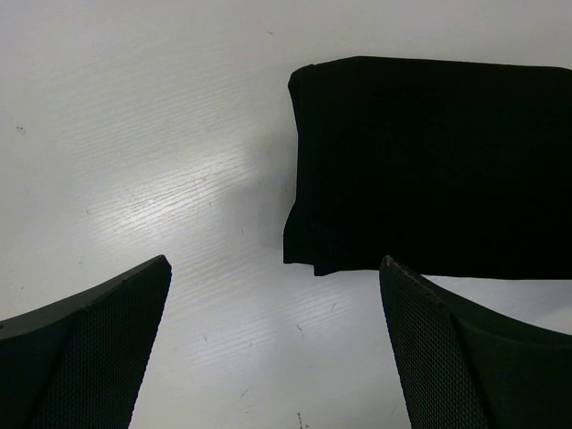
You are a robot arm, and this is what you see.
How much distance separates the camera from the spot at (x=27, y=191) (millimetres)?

Estimated at 294 mm.

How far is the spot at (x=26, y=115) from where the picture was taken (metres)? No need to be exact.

I'd say 0.29 m.

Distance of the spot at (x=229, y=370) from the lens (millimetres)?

325 mm.

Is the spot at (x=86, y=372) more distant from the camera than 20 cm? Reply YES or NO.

NO

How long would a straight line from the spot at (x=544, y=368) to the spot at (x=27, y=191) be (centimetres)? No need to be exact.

My estimate is 35 cm.

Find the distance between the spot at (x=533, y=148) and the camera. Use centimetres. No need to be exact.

I'd say 31 cm.

